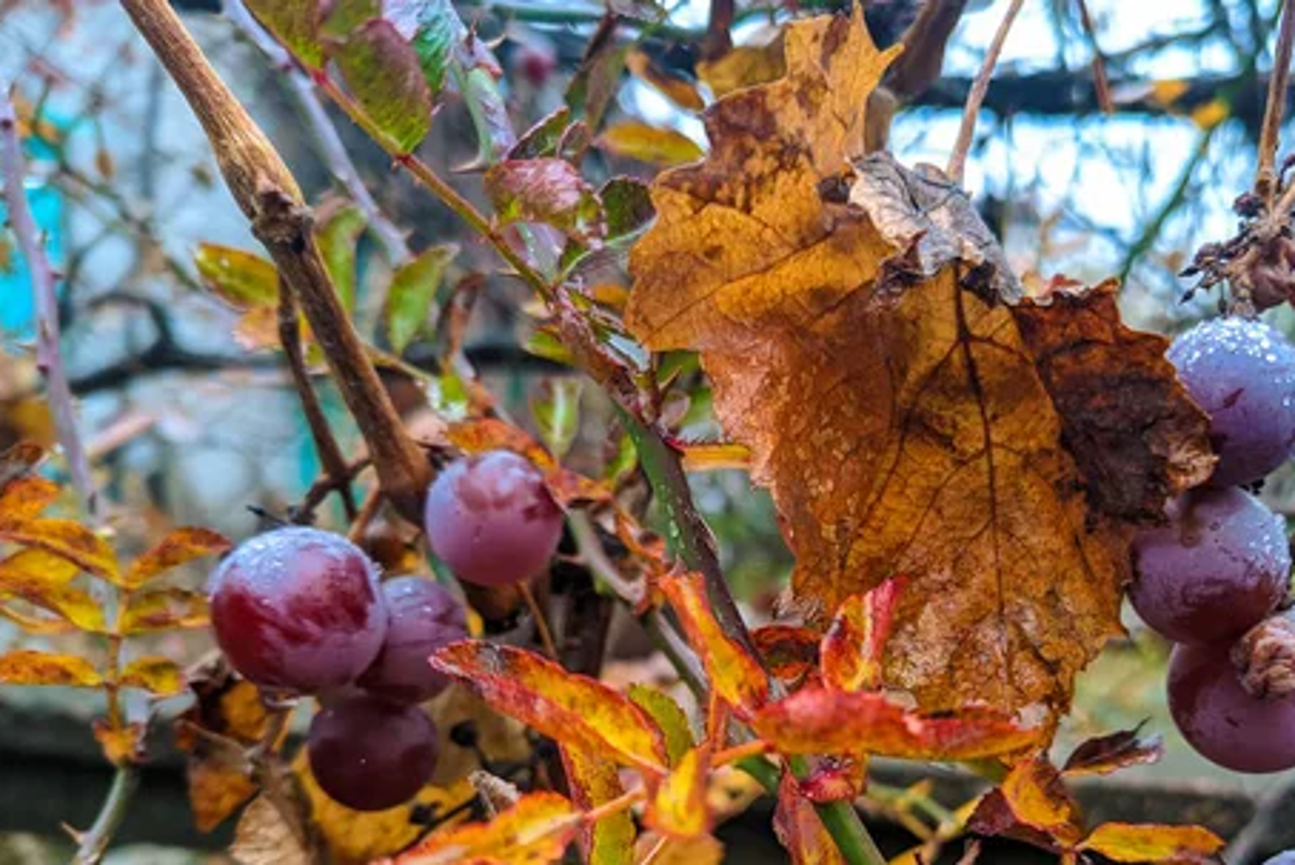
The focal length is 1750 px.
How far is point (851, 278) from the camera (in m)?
0.194
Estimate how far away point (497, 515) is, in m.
0.257
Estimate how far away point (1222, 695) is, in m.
0.218
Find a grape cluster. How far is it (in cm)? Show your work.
Position in the image: (1239, 563)
Edge pixels: (1233, 318), (1245, 769)
Span in the image = √((1245 - 1233)² + (769 - 318)²) = 451 px
Real span ≈ 5.2 cm
Depth = focal length × real span / span in the image = 1750 × 5.2 / 451 = 20.2 cm
